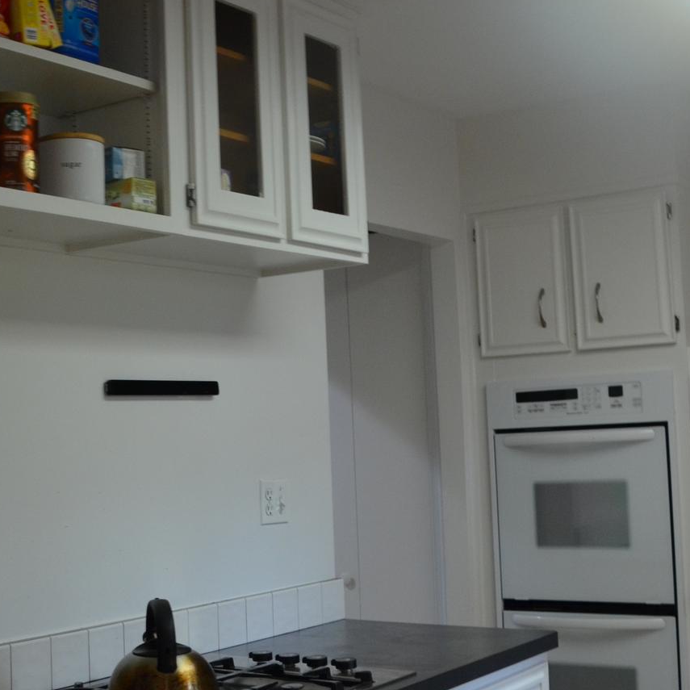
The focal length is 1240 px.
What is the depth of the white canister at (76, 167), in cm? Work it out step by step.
Opposite edges: (71, 131), (71, 199)
Physical size ≈ 13.4 cm
Size in pixels = 199 - 131 = 68 px
Distance = focal length · physical size / size in pixels = 1240 · 13.4 / 68 = 244.4 cm
